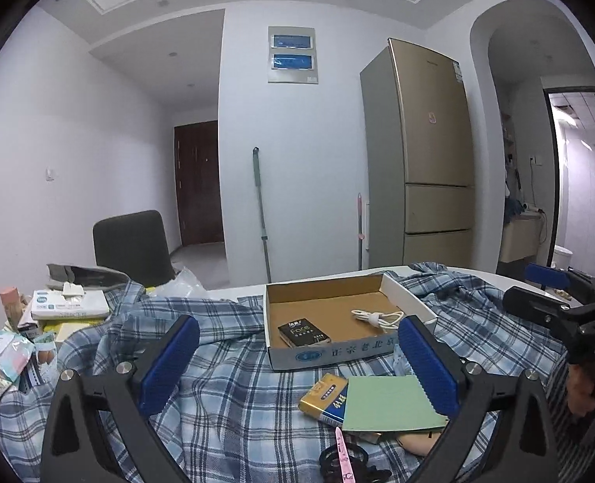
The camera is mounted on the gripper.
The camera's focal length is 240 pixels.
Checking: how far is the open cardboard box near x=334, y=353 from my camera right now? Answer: 26.9 cm
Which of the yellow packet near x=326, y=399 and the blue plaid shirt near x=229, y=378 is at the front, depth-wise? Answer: the yellow packet
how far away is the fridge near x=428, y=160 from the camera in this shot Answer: 102.5 cm
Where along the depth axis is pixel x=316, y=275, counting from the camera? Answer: 160.1 cm
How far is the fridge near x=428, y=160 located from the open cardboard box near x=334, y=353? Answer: 111.5 cm
